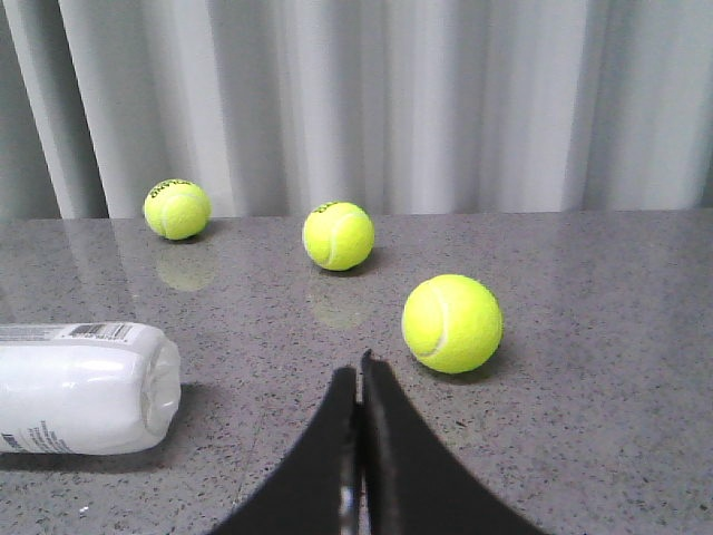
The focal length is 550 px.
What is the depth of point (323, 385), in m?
0.376
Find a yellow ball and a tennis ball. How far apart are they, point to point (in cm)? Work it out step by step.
Yellow ball: pixel (338, 231), depth ≈ 50.2 cm
Tennis ball: pixel (451, 320), depth ≈ 35.2 cm
Offset in the image plane ≈ 10.0 cm
Depth offset = 50.2 − 35.2 = 15.0 cm
Distance = √(offset in the image plane² + depth offset²) = √(10.0² + 15.0²) = 18.0 cm
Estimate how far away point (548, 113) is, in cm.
62.8
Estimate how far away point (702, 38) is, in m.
0.584
